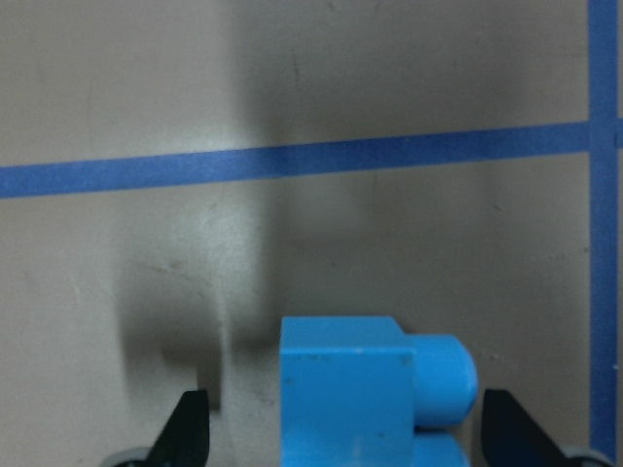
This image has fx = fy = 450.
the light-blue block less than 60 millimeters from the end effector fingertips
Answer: yes
